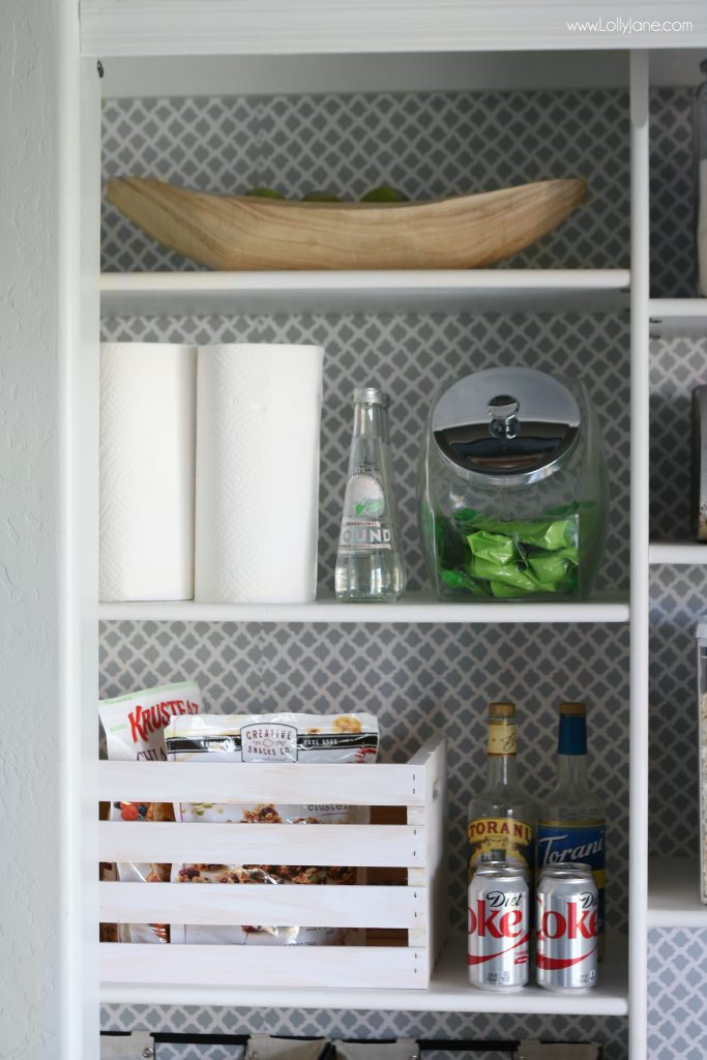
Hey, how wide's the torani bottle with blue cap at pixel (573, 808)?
Roughly 0.07 m.
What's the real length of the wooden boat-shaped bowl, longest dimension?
I'd say 0.48 m.
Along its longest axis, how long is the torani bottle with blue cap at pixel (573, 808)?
I'd say 0.28 m.
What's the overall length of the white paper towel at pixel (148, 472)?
I'd say 0.28 m.
